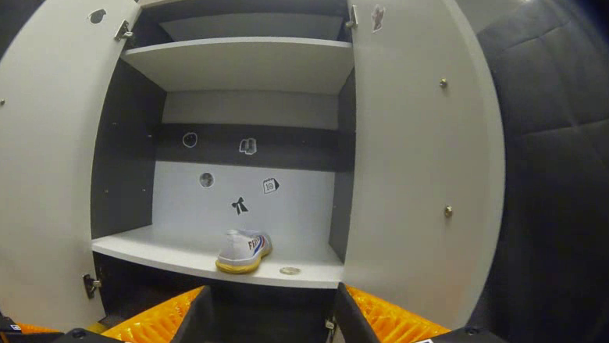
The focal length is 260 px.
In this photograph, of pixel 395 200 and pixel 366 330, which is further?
pixel 395 200

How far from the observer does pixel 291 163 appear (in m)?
0.62

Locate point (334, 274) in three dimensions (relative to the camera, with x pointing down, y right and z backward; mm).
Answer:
(189, 53, -377)

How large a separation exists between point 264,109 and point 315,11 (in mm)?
317

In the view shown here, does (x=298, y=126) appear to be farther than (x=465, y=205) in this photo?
Yes

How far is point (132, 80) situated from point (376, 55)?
49.0cm

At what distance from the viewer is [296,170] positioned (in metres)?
0.62

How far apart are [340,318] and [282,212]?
0.50m

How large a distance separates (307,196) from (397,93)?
0.43 m

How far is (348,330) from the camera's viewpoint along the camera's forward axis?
105 millimetres

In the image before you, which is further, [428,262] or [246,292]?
[246,292]

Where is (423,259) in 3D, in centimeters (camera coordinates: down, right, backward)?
(7.2, 9.1, -16.1)

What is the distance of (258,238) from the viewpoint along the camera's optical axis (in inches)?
16.37

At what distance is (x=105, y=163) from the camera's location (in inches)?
14.69

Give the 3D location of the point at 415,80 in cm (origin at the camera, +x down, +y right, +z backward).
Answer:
(-9.1, 9.9, -19.1)

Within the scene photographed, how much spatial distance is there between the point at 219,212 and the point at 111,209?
0.896ft

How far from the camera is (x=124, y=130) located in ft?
1.41

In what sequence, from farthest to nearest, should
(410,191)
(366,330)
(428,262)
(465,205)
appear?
(410,191) → (428,262) → (465,205) → (366,330)

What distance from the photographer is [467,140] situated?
12.8 cm

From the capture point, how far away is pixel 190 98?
1.999ft

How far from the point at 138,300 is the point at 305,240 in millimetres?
459

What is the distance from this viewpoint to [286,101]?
2.078ft

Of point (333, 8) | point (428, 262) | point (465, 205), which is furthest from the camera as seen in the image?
point (333, 8)
